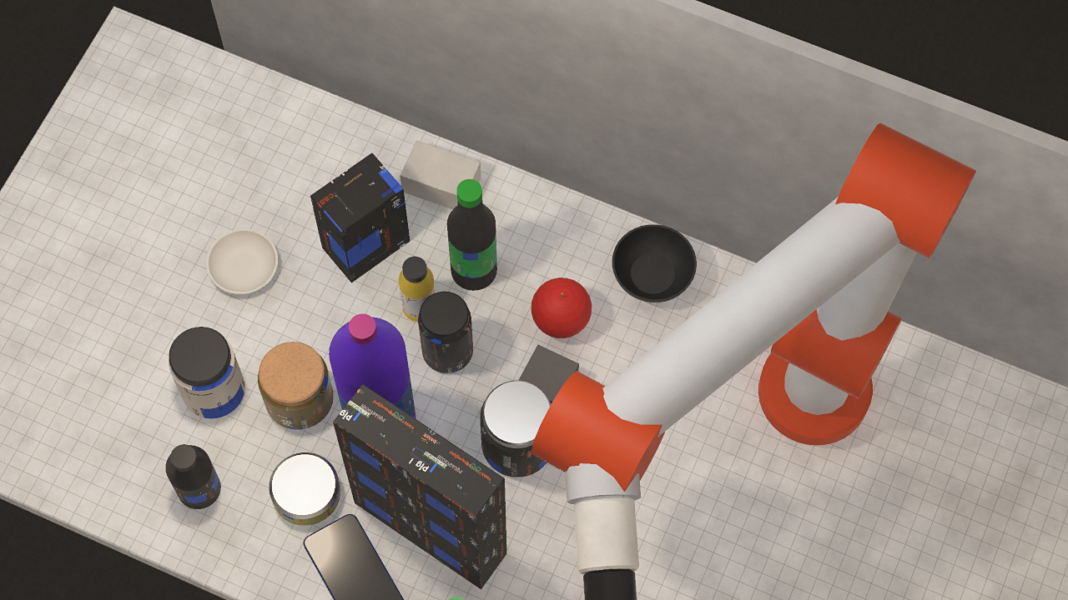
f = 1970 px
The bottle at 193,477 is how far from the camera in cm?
233 cm.
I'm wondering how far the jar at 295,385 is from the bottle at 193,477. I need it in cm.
16 cm.
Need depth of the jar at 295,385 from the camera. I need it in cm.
238 cm.
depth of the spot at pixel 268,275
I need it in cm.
253 cm.
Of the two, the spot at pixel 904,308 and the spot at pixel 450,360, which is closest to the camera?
The spot at pixel 450,360.
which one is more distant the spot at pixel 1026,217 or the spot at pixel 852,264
The spot at pixel 1026,217.
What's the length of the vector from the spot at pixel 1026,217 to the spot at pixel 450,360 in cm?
79 cm.
